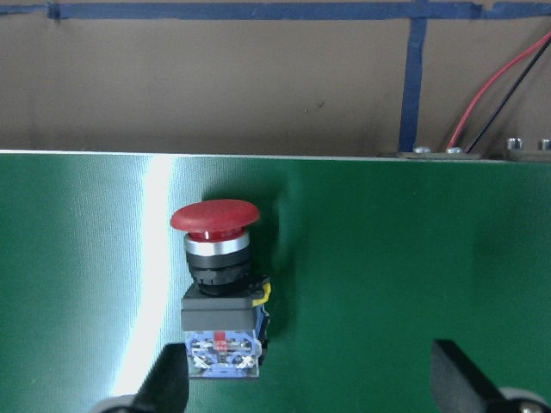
Estimate the physical length of the red button from the picture. Reply in plain English. Answer: Maybe 3.8 cm.
Can you tell how far the red button is from the camera? Reply in plain English. Answer: Around 17.1 cm.
